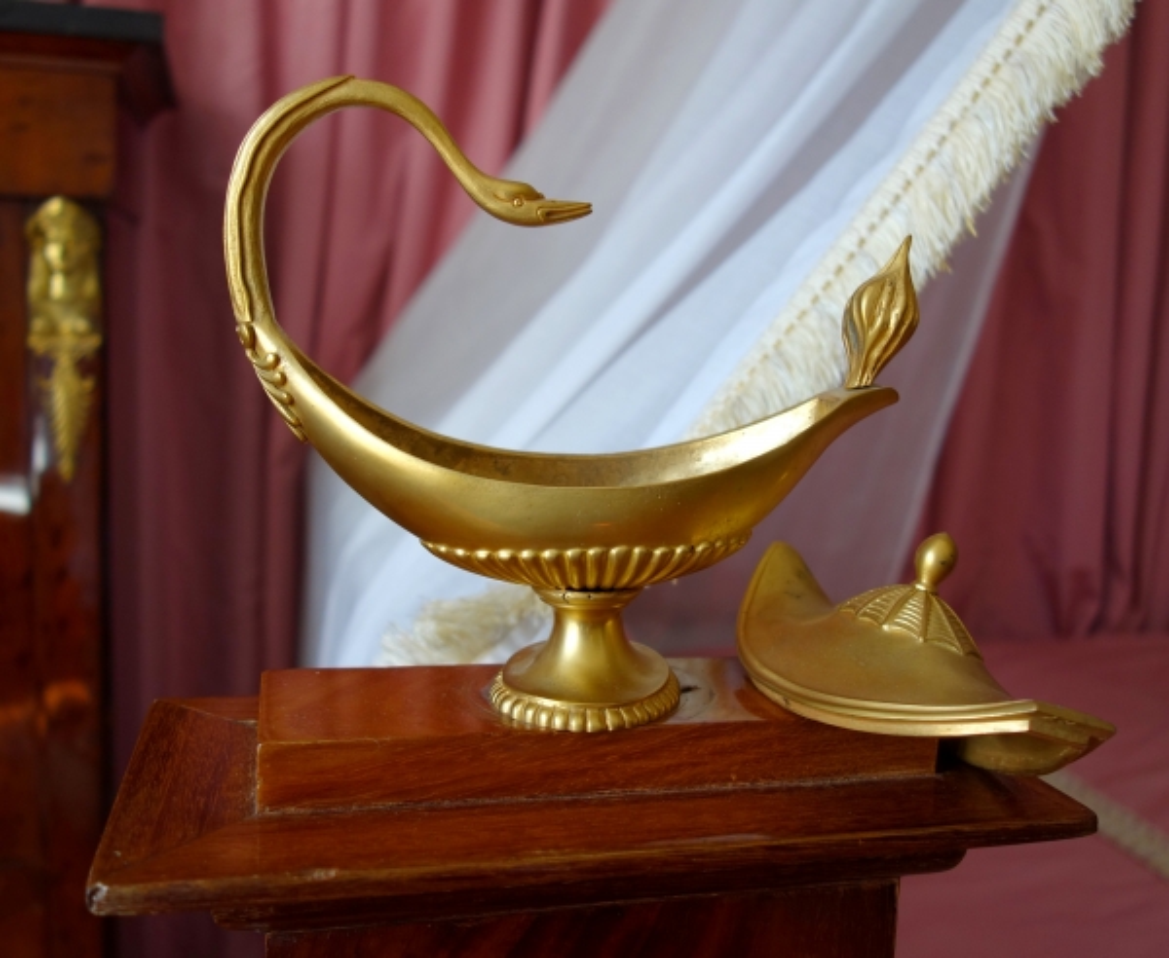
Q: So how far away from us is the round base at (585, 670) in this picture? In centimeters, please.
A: approx. 53.3 centimeters
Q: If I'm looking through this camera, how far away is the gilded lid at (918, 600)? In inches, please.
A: approx. 21.8 inches
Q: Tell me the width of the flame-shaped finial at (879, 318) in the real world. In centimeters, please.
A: approx. 2.6 centimeters
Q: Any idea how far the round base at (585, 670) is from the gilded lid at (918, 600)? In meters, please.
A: approx. 0.131 meters
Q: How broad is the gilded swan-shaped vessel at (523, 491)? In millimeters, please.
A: approx. 210 millimeters
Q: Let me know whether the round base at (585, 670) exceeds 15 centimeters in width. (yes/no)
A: no
